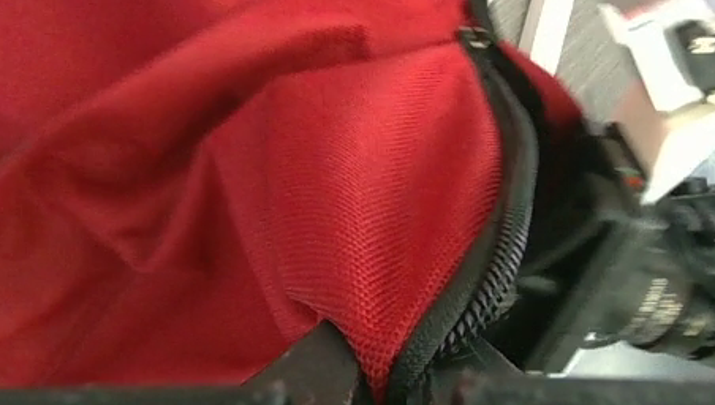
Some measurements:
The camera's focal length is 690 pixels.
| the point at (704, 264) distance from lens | 10 inches. |
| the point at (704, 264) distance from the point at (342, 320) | 8 inches. |
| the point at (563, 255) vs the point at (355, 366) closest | The point at (355, 366). |
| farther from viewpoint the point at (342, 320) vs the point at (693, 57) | The point at (693, 57). |
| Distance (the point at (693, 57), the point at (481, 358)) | 6 inches. |
